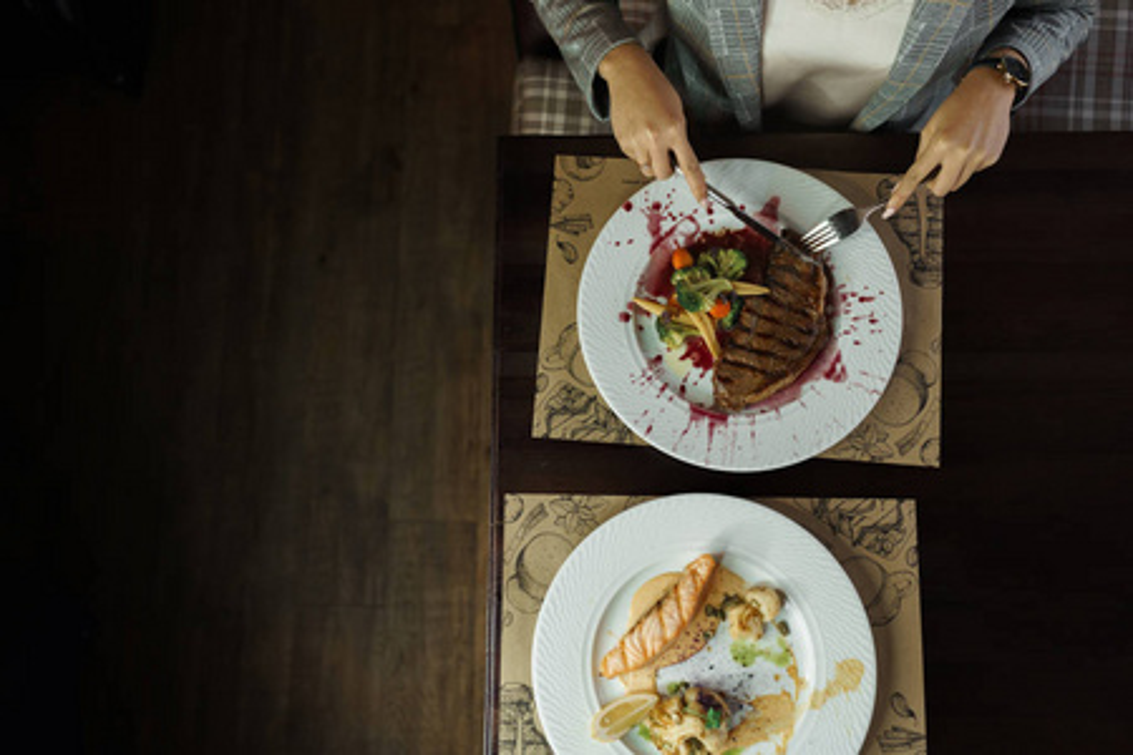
How far is the silver fork at pixel (x=837, y=227) from where the picture was taken?
1.003 meters
Please determine how far apart the silver fork at pixel (x=837, y=227) and the white plate at pixel (x=686, y=386) are.
0.204 meters
I'm wondering how far point (x=776, y=220) is from the beige placemat at pixel (x=900, y=237).
0.128 meters
How far would I have to move to get from the knife at pixel (x=751, y=220) to point (x=597, y=262) in a straight line?
0.152 meters
how far is it point (x=796, y=257) to point (x=650, y=137)
0.181 meters
For this image, determine the depth of the beige placemat at pixel (x=900, y=237).
1.055 meters
I want to know how far the white plate at pixel (x=686, y=386) is from the camera.
1.013 meters
